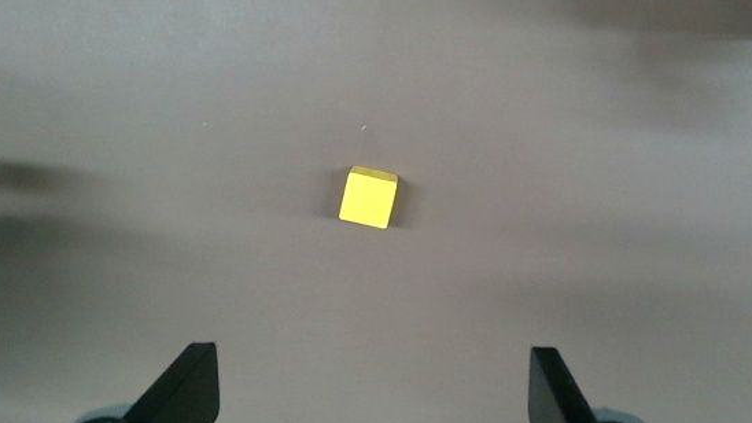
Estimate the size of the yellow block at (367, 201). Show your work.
Real span ≈ 5.6 cm
Edge pixels: (362, 224), (375, 171)
Span in pixels = sqrt((375 - 362)^2 + (224 - 171)^2) = 55 px
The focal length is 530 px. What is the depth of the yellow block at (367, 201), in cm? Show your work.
Distance from the camera = focal length * real span / span in pixels = 530 * 5.6 / 55 = 54.0 cm
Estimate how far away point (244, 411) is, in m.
0.628
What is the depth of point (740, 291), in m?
0.598
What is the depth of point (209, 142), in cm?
58.3
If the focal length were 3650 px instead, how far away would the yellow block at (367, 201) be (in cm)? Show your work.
Distance from the camera = focal length * real span / span in pixels = 3650 * 5.6 / 55 = 371.6 cm
